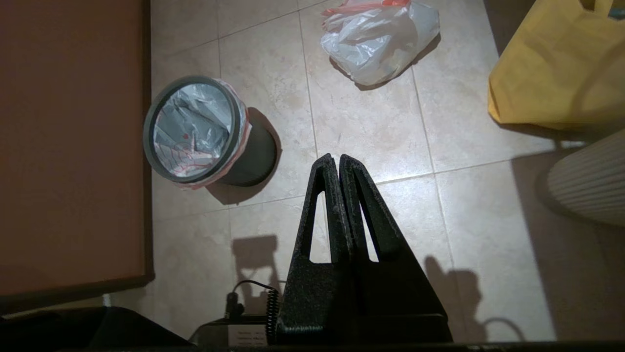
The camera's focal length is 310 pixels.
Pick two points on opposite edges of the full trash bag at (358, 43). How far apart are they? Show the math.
True size ≈ 28.0 cm
Edges: (320, 43), (429, 43)
Apparent size = 429 − 320 = 109 px
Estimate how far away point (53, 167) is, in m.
0.813
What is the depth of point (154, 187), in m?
1.102
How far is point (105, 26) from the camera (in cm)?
104.2
